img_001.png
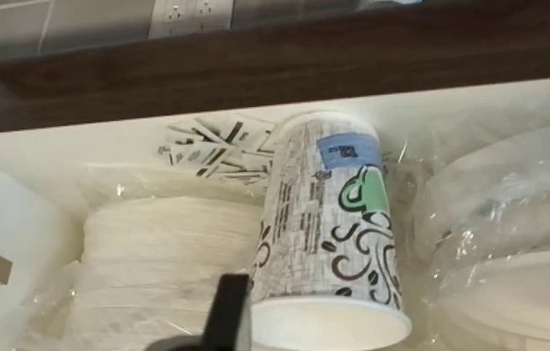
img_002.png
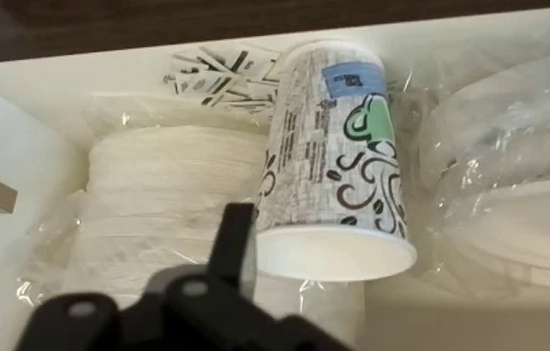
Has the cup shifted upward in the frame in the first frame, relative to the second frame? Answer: No.
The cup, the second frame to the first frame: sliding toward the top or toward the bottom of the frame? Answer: Toward the bottom.
